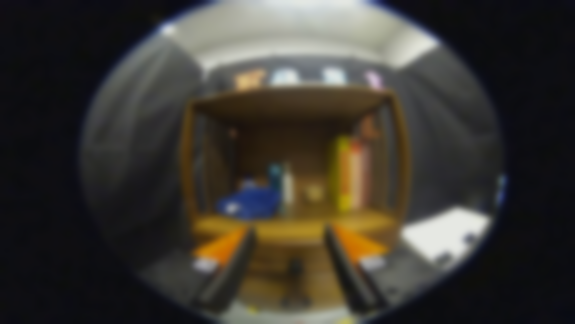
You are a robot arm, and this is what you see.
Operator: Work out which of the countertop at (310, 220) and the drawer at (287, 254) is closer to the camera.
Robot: The drawer is closest.
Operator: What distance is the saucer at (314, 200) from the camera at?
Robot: About 54.6 centimetres.
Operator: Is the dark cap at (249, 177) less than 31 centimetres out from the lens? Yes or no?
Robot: No.
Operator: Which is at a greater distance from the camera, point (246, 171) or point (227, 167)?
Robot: Point (246, 171) lies farther out.
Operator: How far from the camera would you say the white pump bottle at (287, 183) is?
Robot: Estimated at 58.3 centimetres.
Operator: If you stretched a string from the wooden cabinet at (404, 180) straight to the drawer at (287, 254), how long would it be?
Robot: roughly 33.3 centimetres
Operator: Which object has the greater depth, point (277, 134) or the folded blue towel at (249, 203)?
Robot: Point (277, 134) is the more distant one.
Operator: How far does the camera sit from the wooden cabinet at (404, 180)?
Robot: Approximately 27.4 centimetres.
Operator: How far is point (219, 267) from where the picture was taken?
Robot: Looks like 6.2 centimetres.
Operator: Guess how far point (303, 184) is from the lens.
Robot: Point (303, 184) sits about 62.9 centimetres away.
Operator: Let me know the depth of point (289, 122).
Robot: About 58.1 centimetres from the camera.
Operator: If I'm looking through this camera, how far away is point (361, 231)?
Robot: 27.7 centimetres.
